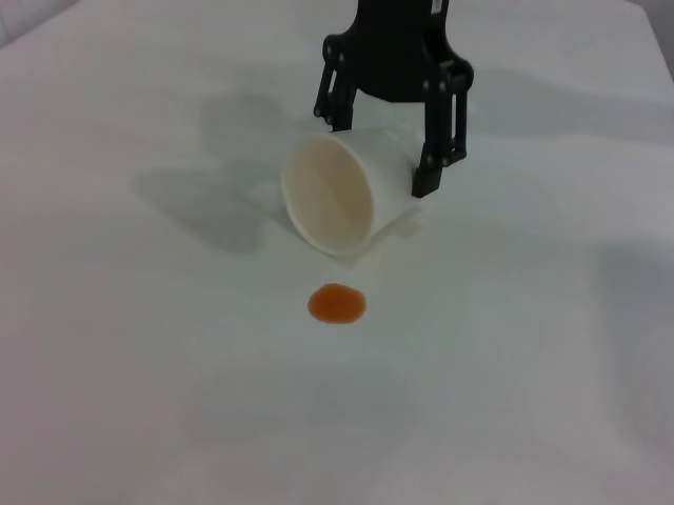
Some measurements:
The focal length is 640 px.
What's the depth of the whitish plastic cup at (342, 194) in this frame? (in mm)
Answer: 383 millimetres
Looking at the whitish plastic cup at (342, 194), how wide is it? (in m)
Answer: 0.078 metres
